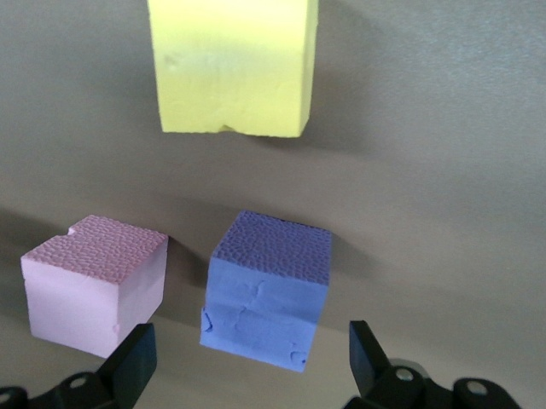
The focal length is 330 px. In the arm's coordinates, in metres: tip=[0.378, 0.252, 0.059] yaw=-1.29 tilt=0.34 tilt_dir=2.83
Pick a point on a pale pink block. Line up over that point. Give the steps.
Pale pink block: at (95, 279)
Going straight down, the gripper lands at: (256, 317)
Offset right in the image ≈ -0.089 m
Offset up in the image ≈ 0.013 m
Image right, in the arm's axes = (cos(yaw), sin(yaw)) = (cos(-1.29), sin(-1.29)) = (0.277, -0.961)
Image up, in the arm's axes = (-sin(yaw), cos(yaw)) = (0.961, 0.277)
Move = offset right · image right + offset up · image up = -0.089 · (0.277, -0.961) + 0.013 · (0.961, 0.277) = (-0.012, 0.089) m
Goal = tip + move = (0.378, 0.252) + (-0.012, 0.089) = (0.366, 0.341) m
Length of the move = √((-0.012)² + 0.089²) = 0.090 m
Already lined up (within 0.02 m)? 0.090 ≥ 0.02, so no
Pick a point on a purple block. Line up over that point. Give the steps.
Purple block: at (270, 262)
Going straight down, the gripper lands at: (256, 317)
Offset right in the image ≈ 0.006 m
Offset up in the image ≈ 0.028 m
Image right, in the arm's axes = (cos(yaw), sin(yaw)) = (cos(-1.29), sin(-1.29)) = (0.277, -0.961)
Image up, in the arm's axes = (-sin(yaw), cos(yaw)) = (0.961, 0.277)
Move = offset right · image right + offset up · image up = 0.006 · (0.277, -0.961) + 0.028 · (0.961, 0.277) = (0.029, 0.002) m
Goal = tip + move = (0.378, 0.252) + (0.029, 0.002) = (0.407, 0.254) m
Length of the move = √(0.029² + 0.002²) = 0.029 m
Already lined up (within 0.02 m)? 0.029 ≥ 0.02, so no
